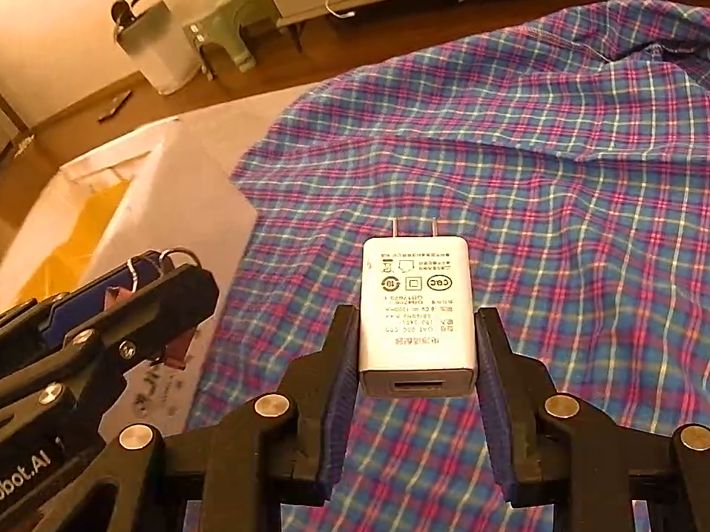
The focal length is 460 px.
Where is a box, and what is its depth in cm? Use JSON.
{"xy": [179, 204], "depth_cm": 29.7}
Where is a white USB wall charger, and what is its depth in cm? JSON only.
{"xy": [416, 315], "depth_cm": 11.4}
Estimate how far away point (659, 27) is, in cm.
29.4
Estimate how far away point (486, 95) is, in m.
0.381
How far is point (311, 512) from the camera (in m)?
0.205
